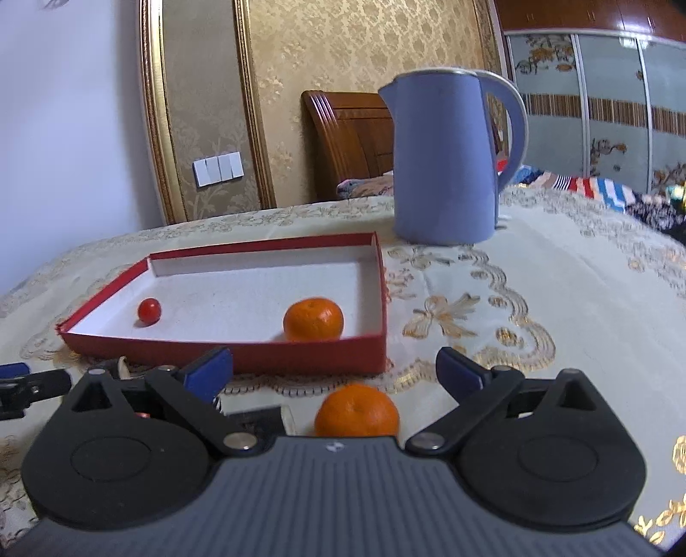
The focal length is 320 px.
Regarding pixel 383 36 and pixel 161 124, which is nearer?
pixel 161 124

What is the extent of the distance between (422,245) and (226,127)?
2.927ft

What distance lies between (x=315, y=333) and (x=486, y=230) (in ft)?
0.968

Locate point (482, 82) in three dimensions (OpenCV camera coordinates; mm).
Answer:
(195, -247, 333)

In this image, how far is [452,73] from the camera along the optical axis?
31.9cm

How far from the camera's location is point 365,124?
1324 millimetres

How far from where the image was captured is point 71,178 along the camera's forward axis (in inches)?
29.08

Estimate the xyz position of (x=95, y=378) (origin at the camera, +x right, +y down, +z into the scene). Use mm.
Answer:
(-70, 31, 70)

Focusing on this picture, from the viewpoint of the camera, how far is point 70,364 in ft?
0.762

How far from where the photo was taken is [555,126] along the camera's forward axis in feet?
8.175

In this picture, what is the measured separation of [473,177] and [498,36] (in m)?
3.263

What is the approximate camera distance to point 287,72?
3.660 feet

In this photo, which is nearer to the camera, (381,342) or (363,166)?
(381,342)

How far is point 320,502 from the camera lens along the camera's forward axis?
0.136 feet

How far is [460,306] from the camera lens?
10.26 inches

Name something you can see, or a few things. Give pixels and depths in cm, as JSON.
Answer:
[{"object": "red box lid", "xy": [300, 355], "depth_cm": 19.8}, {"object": "blue kettle", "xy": [446, 158], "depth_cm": 36.0}, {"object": "mandarin", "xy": [313, 319], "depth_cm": 22.2}, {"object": "red cherry tomato", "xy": [149, 310], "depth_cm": 28.7}]

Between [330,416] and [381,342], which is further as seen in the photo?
[381,342]

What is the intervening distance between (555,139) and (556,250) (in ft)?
10.862
